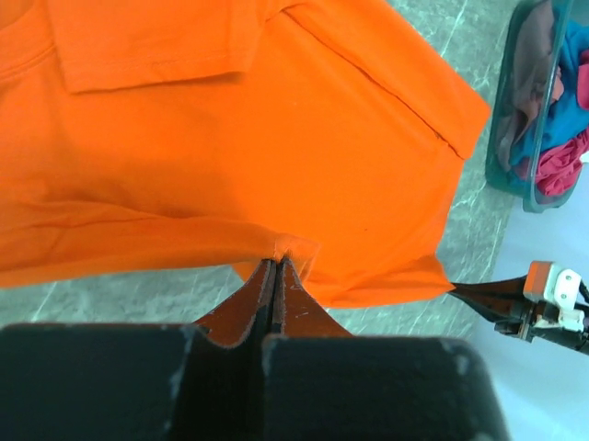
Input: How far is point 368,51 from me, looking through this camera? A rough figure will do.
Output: About 38 cm.
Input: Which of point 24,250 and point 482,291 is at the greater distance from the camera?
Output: Point 482,291.
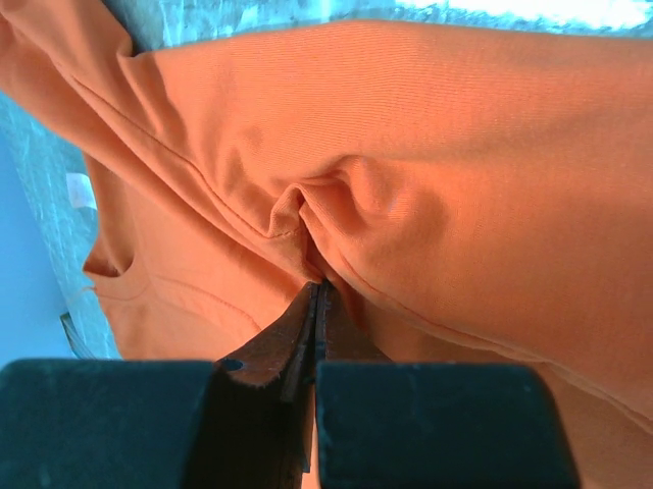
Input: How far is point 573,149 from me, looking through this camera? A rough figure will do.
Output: About 8 cm.
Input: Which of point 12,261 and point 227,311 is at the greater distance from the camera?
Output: Point 12,261.
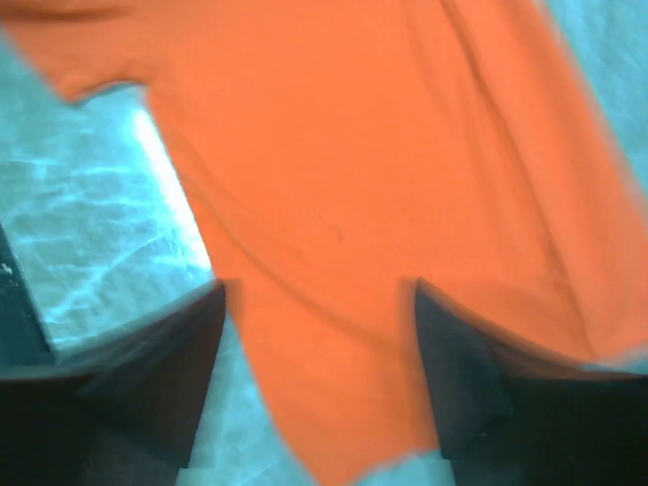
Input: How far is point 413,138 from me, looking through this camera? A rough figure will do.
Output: About 33 cm.
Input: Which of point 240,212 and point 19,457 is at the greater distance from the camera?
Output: Point 240,212.
